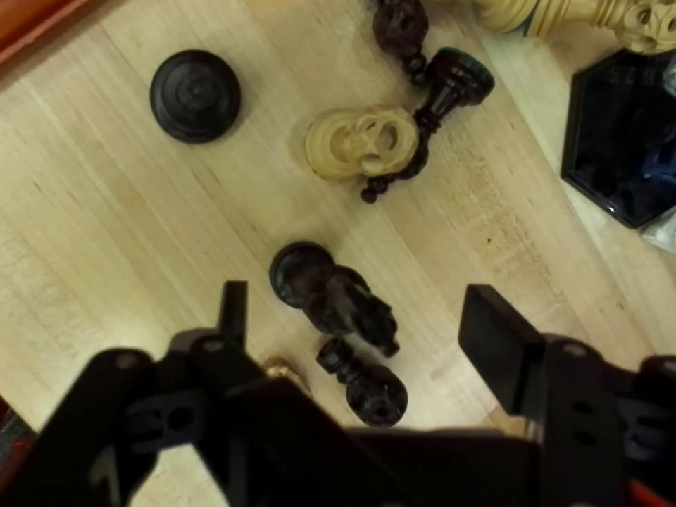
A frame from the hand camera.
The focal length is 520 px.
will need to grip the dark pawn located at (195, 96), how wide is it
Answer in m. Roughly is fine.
0.04m, roughly.

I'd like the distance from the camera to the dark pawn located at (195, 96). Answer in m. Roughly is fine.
0.20m from the camera.

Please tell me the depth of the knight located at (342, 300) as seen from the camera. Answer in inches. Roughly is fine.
6in from the camera.

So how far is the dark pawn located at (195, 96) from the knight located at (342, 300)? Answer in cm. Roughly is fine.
Estimated: 10cm.

